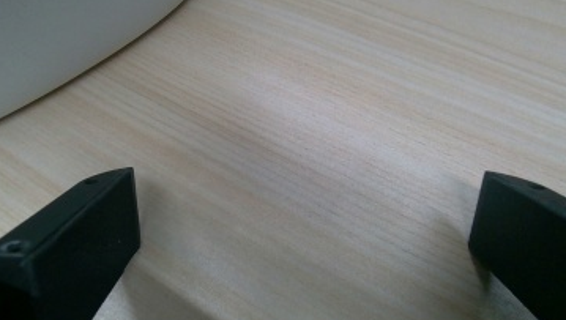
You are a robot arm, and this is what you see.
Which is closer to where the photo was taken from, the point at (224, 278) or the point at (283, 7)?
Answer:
point at (224, 278)
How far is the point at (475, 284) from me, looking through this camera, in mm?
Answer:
96
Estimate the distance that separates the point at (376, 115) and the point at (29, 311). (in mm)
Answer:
106
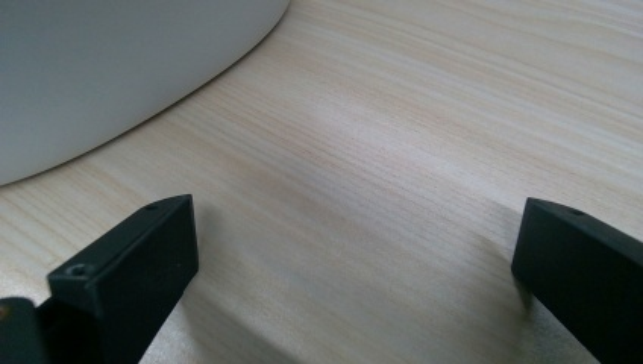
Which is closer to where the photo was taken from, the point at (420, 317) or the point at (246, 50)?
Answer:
point at (420, 317)
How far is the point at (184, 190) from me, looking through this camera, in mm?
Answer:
111
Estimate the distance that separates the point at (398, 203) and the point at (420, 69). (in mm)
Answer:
63
